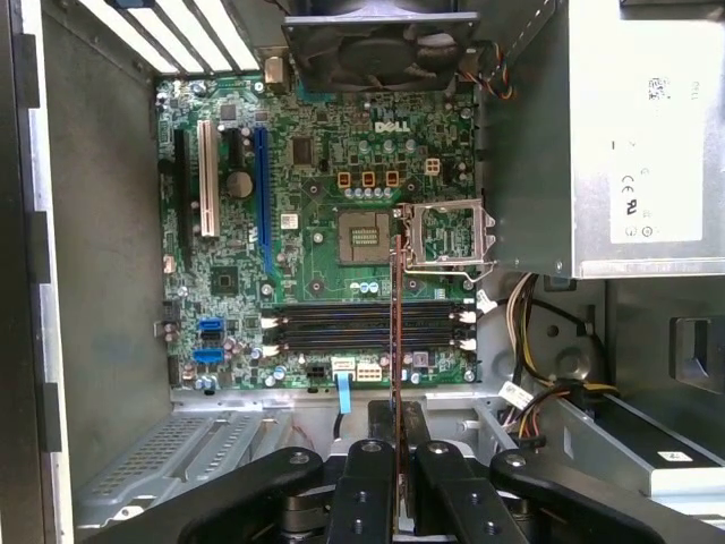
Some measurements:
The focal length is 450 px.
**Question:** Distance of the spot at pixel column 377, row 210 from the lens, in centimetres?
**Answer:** 34.6

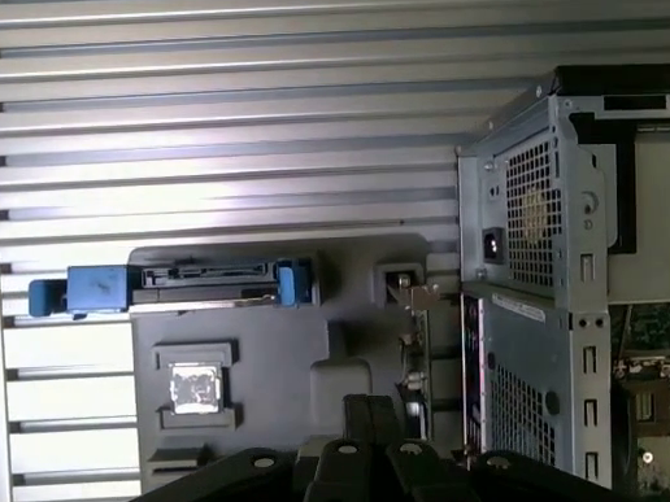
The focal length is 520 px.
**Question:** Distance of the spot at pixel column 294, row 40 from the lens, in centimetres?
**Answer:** 37.7

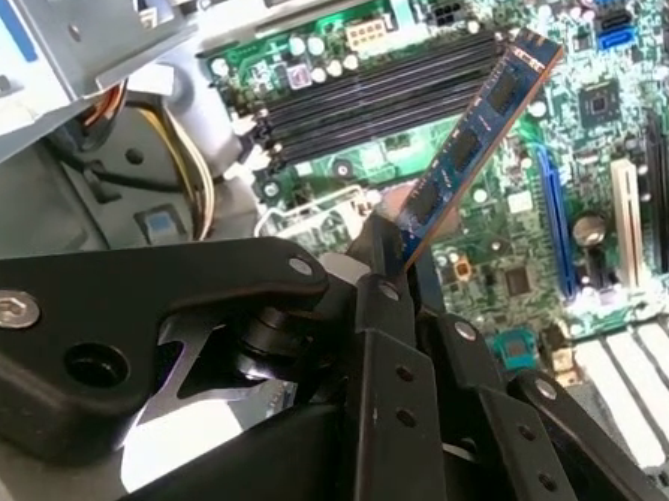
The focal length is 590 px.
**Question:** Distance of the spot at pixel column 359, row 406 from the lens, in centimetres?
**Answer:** 8.0

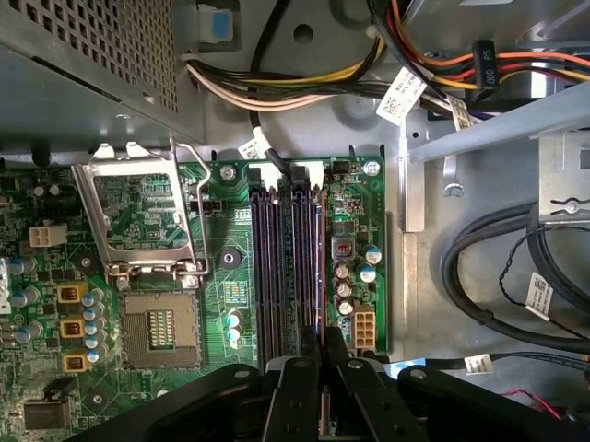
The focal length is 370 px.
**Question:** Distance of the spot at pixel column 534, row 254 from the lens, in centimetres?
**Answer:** 17.3

